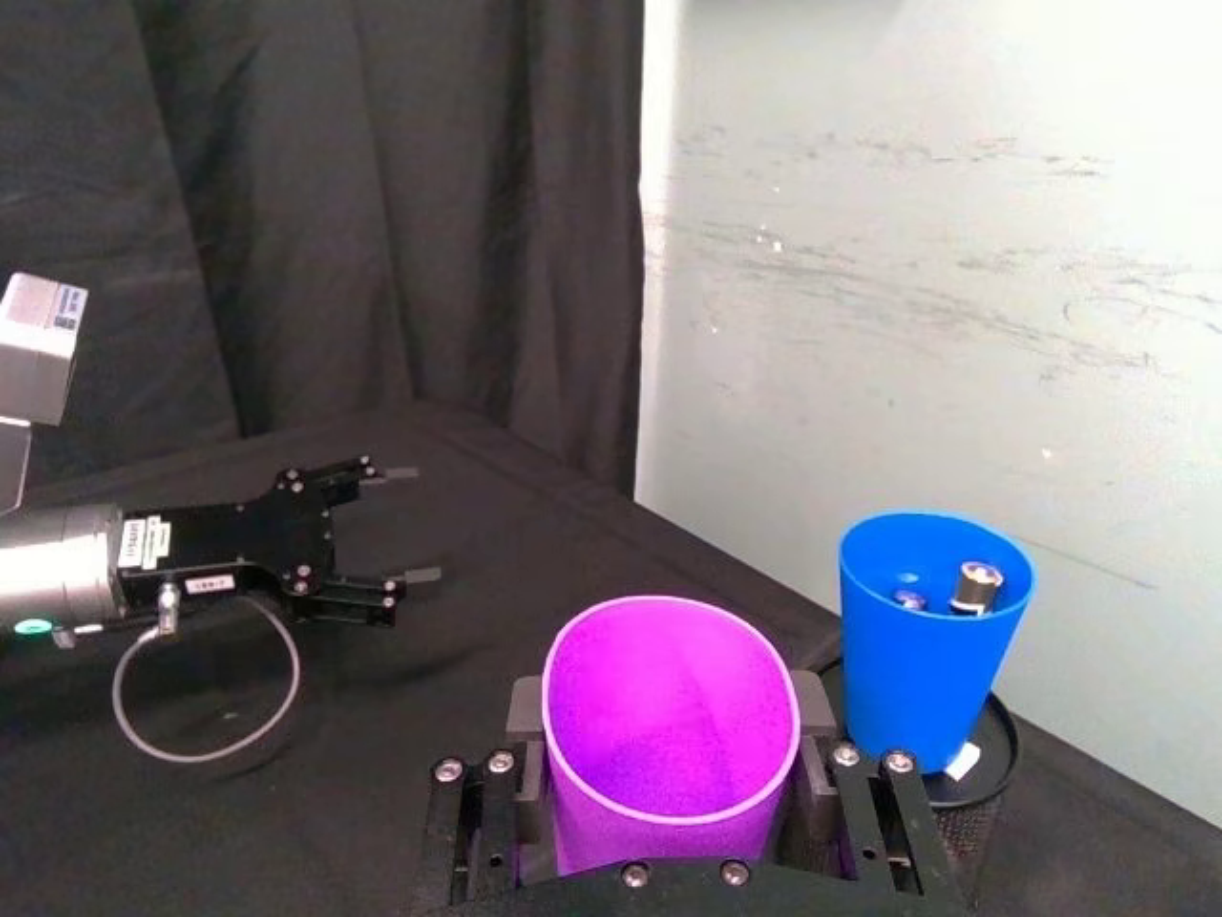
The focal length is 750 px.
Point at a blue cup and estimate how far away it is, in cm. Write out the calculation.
Pixel: (923, 669)
Opposite edges: (842, 604), (998, 670)
Size in the image = √((998 − 842)² + (670 − 604)²) = 169 px
Real size ≈ 5.5 cm
Depth = focal length × real size / size in the image = 750 × 5.5 / 169 = 24.4 cm
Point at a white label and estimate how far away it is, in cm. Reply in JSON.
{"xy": [210, 583], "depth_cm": 37.1}
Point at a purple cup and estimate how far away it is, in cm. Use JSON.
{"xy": [669, 696], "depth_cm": 17.0}
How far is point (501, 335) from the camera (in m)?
0.941
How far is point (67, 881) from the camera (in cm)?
34.0
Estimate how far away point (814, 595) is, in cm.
94.0
